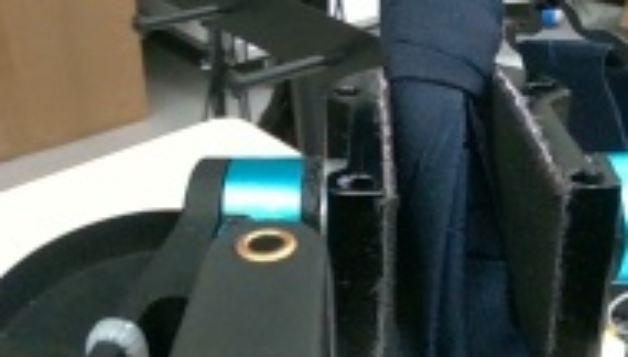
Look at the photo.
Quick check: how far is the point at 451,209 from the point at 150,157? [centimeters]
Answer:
about 52.4 centimeters
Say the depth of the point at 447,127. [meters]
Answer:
about 0.095 meters
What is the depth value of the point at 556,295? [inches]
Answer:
about 3.1 inches
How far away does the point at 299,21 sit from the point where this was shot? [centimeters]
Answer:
about 25.1 centimeters
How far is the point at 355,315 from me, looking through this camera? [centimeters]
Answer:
about 8.3 centimeters
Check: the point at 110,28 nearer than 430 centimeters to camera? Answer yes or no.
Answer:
yes
